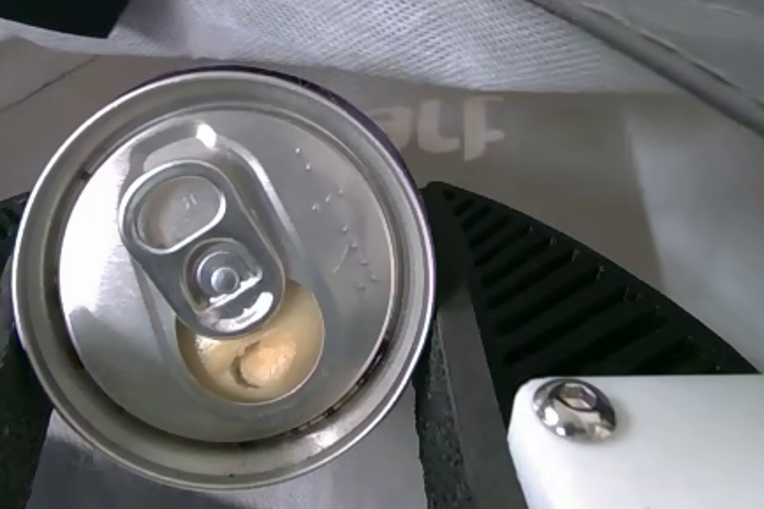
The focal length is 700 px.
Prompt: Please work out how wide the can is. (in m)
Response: 0.054 meters

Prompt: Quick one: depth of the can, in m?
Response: 0.087 meters

